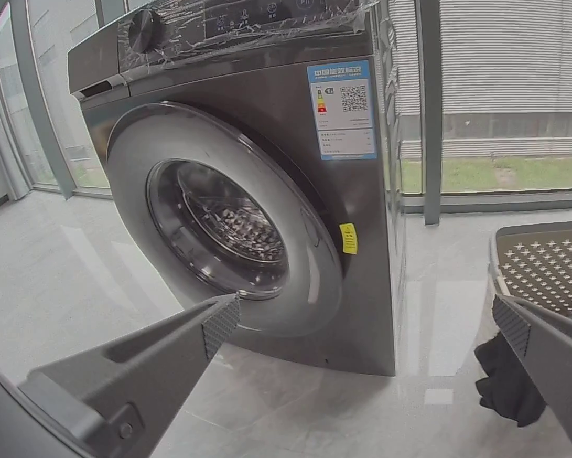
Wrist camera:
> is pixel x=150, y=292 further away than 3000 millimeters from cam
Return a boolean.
false
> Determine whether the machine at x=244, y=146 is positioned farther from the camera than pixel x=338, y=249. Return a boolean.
false
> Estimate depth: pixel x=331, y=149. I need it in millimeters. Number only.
301
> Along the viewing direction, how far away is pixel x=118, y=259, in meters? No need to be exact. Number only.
1.37
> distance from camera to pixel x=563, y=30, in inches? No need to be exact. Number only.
18
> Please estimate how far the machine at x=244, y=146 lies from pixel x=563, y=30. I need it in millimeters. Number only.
1175
